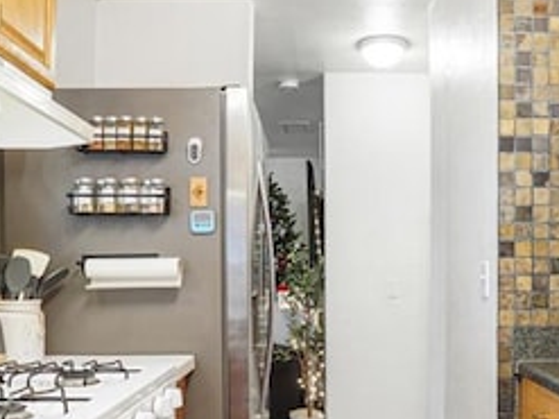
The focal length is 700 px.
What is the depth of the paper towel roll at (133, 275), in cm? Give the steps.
Edges: (83, 274), (183, 272)
Actual size ≈ 30.7 cm
Size in pixels = √((183 - 83)² + (274 - 272)²) = 100 px
Depth = focal length · actual size / size in pixels = 700 · 30.7 / 100 = 214.9 cm
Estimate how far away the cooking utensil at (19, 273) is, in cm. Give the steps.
Edges: (19, 253), (19, 299)
Actual size ≈ 12.9 cm
Size in pixels = 299 - 253 = 46 px
Depth = focal length · actual size / size in pixels = 700 · 12.9 / 46 = 196.3 cm
